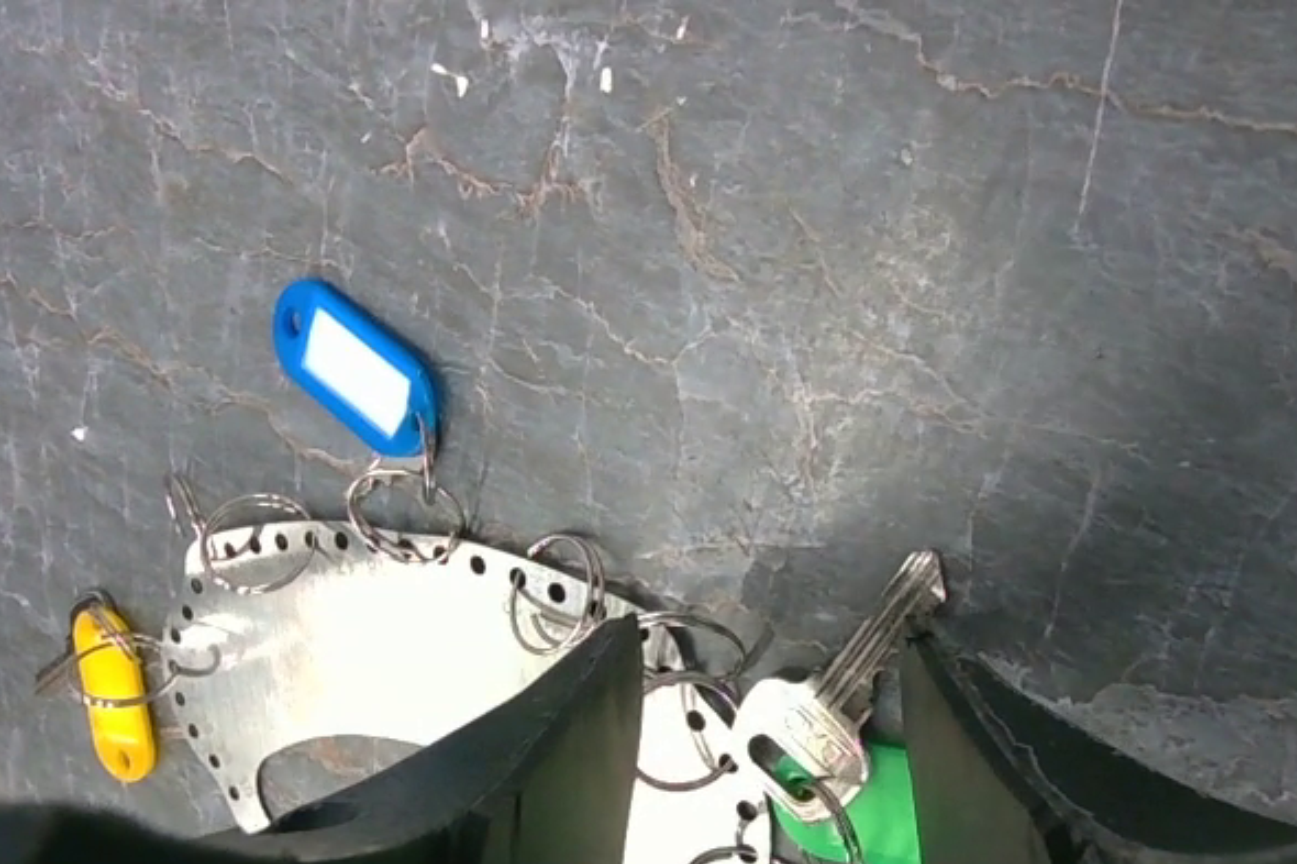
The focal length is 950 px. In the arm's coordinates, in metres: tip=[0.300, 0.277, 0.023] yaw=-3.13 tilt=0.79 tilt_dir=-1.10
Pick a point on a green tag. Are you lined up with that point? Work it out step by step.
Green tag: pixel (878, 807)
Going straight down, the gripper lands at: (805, 614)
Error right in the picture ≈ 0.014 m
Error up in the picture ≈ -0.033 m
Picture right, in the arm's axes = (cos(yaw), sin(yaw)) = (cos(-3.13), sin(-3.13)) = (-1.000, -0.012)
Picture up, in the arm's axes = (-sin(yaw), cos(yaw)) = (0.012, -1.000)
Move = error right × picture right + error up × picture up = 0.014 × (-1.000, -0.012) + (-0.033) × (0.012, -1.000) = (-0.014, 0.033) m
New position = tip + move = (0.300, 0.277) + (-0.014, 0.033) = (0.286, 0.310) m
Length of the move = √((-0.014)² + 0.033²) = 0.036 m
Lined up (within 0.02 m)? 0.036 ≥ 0.02, so no
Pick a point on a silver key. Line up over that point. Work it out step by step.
Silver key: pixel (807, 715)
Going straight down, the gripper lands at: (805, 614)
Error right in the picture ≈ 0.003 m
Error up in the picture ≈ -0.016 m
Picture right, in the arm's axes = (cos(yaw), sin(yaw)) = (cos(-3.13), sin(-3.13)) = (-1.000, -0.012)
Picture up, in the arm's axes = (-sin(yaw), cos(yaw)) = (0.012, -1.000)
Move = error right × picture right + error up × picture up = 0.003 × (-1.000, -0.012) + (-0.016) × (0.012, -1.000) = (-0.003, 0.016) m
New position = tip + move = (0.300, 0.277) + (-0.003, 0.016) = (0.297, 0.293) m
Length of the move = √((-0.003)² + 0.016²) = 0.016 m
Lined up before moving (within 0.02 m)? 0.016 < 0.02, so yes
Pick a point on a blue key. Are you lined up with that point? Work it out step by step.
Blue key: pixel (355, 363)
Going straight down, the gripper lands at: (805, 614)
Error right in the picture ≈ -0.097 m
Error up in the picture ≈ 0.041 m
Picture right, in the arm's axes = (cos(yaw), sin(yaw)) = (cos(-3.13), sin(-3.13)) = (-1.000, -0.012)
Picture up, in the arm's axes = (-sin(yaw), cos(yaw)) = (0.012, -1.000)
Move = error right × picture right + error up × picture up = -0.097 × (-1.000, -0.012) + 0.041 × (0.012, -1.000) = (0.097, -0.040) m
New position = tip + move = (0.300, 0.277) + (0.097, -0.040) = (0.397, 0.237) m
Length of the move = √(0.097² + (-0.040)²) = 0.105 m
Lined up (within 0.02 m)? 0.105 ≥ 0.02, so no
